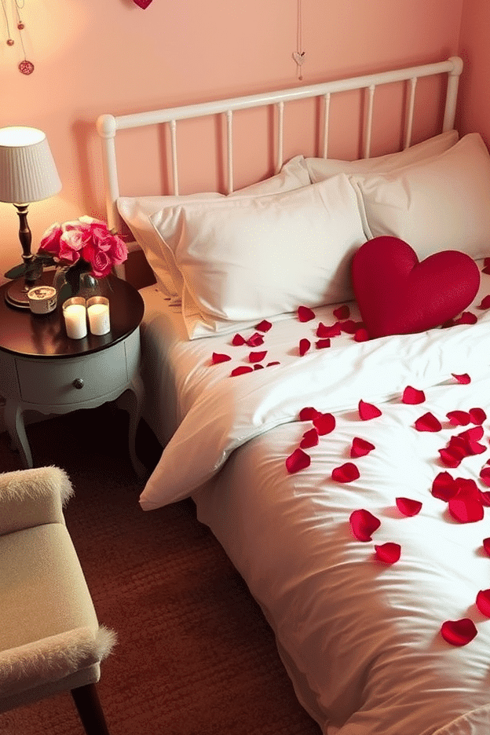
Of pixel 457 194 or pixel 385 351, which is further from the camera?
pixel 457 194

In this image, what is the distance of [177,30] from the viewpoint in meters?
2.58

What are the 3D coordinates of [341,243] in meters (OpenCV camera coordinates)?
(0.28, -0.35, 2.63)

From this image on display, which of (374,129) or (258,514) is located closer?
(258,514)

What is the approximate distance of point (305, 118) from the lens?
2882 millimetres

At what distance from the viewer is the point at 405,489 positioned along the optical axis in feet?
6.42

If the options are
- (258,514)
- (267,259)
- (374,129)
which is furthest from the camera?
(374,129)

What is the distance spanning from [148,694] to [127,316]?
945 millimetres

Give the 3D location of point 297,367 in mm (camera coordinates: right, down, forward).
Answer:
(128, -2, 2263)

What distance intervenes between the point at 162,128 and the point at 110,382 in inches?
30.3

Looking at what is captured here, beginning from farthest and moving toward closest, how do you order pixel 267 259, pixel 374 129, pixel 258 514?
pixel 374 129
pixel 267 259
pixel 258 514

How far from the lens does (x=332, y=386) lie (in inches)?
87.3

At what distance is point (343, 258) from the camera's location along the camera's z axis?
2.63m

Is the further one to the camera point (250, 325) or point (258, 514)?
point (250, 325)

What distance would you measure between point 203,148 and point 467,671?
1739 millimetres

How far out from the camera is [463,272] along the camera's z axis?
2.55 m

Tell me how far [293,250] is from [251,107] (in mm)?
517

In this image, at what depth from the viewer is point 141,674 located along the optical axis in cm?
221

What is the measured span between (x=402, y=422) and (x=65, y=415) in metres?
1.26

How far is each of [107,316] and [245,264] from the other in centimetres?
39

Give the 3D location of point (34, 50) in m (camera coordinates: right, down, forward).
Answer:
(-0.56, -0.84, 2.44)

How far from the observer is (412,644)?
167 centimetres

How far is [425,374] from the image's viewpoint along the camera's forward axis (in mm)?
2278
